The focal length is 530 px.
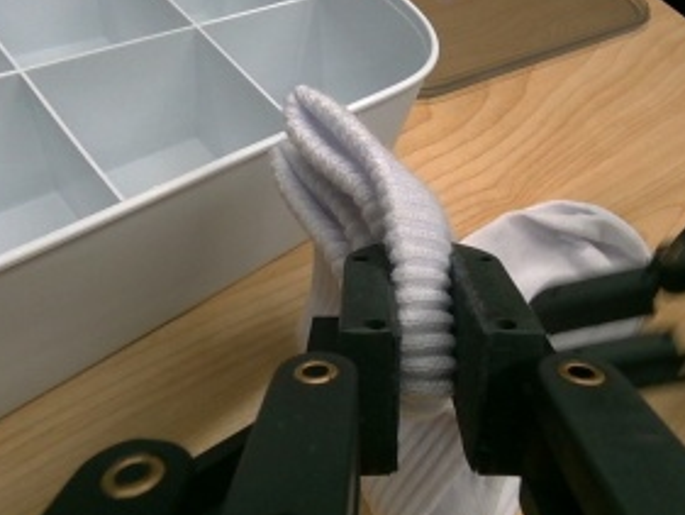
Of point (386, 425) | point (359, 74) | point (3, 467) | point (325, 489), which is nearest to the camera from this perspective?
point (325, 489)

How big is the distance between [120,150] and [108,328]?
0.12m

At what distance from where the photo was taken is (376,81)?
28.6 cm

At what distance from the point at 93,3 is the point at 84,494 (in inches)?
14.30

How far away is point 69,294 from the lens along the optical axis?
0.19m

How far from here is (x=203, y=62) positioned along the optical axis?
0.28m

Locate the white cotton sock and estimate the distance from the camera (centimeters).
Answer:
(386, 228), 11.7 centimeters

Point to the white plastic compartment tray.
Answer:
(91, 150)

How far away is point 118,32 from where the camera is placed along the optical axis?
338mm

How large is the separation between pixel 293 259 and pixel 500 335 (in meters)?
0.23

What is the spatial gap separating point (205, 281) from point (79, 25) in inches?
8.39

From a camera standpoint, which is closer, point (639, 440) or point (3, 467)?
point (639, 440)

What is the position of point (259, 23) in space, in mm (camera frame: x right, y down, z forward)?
(-44, -126, 286)

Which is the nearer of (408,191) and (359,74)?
(408,191)

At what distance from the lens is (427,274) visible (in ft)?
0.33

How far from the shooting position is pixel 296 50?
316 mm

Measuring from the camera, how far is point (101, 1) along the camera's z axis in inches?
13.21

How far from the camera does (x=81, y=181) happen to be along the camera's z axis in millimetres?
241

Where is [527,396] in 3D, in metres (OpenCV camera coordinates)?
(0.027, 0.021, 0.077)
